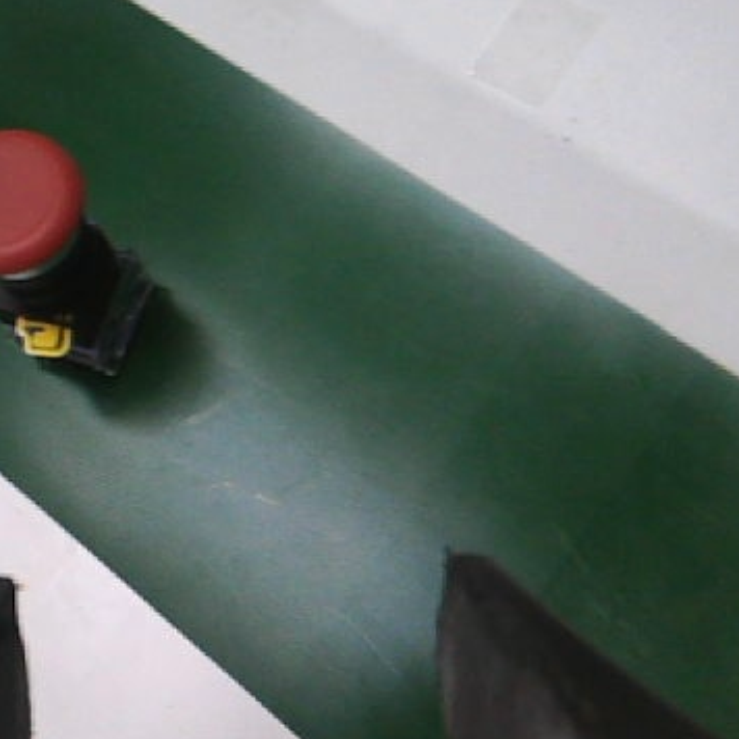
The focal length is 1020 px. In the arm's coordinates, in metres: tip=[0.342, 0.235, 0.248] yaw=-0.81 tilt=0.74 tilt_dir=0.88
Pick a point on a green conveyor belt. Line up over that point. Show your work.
Green conveyor belt: at (364, 385)
Going straight down, the gripper lands at: (315, 713)
Offset right in the picture: about 0.018 m
Offset up in the picture: about 0.086 m
Picture right, in the arm's axes = (cos(yaw), sin(yaw)) = (cos(-0.81), sin(-0.81)) = (0.689, -0.724)
Picture up, in the arm's axes = (-sin(yaw), cos(yaw)) = (0.724, 0.689)
Move = offset right * picture right + offset up * picture up = 0.018 * (0.689, -0.724) + 0.086 * (0.724, 0.689) = (0.075, 0.046) m
New position = tip + move = (0.342, 0.235) + (0.075, 0.046) = (0.417, 0.281) m
Length of the move = sqrt(0.075^2 + 0.046^2) = 0.088 m
Already lined up (within 0.02 m)? 0.088 >= 0.02, so no
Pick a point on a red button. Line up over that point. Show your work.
Red button: at (9, 192)
Going straight down, the gripper lands at: (315, 713)
Offset right in the picture: about -0.061 m
Offset up in the picture: about 0.112 m
Picture right, in the arm's axes = (cos(yaw), sin(yaw)) = (cos(-0.81), sin(-0.81)) = (0.689, -0.724)
Picture up, in the arm's axes = (-sin(yaw), cos(yaw)) = (0.724, 0.689)
Move = offset right * picture right + offset up * picture up = -0.061 * (0.689, -0.724) + 0.112 * (0.724, 0.689) = (0.039, 0.121) m
New position = tip + move = (0.342, 0.235) + (0.039, 0.121) = (0.381, 0.356) m
Length of the move = sqrt(0.039^2 + 0.121^2) = 0.127 m
Already lined up (within 0.02 m)? 0.127 >= 0.02, so no
